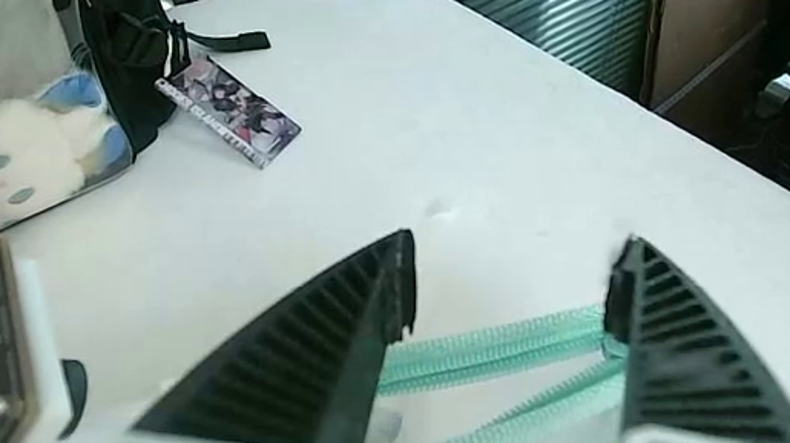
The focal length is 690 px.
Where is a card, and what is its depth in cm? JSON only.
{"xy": [232, 100], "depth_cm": 51.8}
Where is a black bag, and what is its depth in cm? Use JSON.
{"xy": [118, 2], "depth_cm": 45.7}
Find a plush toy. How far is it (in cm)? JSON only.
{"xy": [25, 157], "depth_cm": 42.2}
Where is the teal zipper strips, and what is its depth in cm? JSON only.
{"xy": [500, 360], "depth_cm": 16.1}
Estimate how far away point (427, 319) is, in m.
0.41
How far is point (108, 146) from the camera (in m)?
0.46
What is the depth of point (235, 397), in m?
0.09
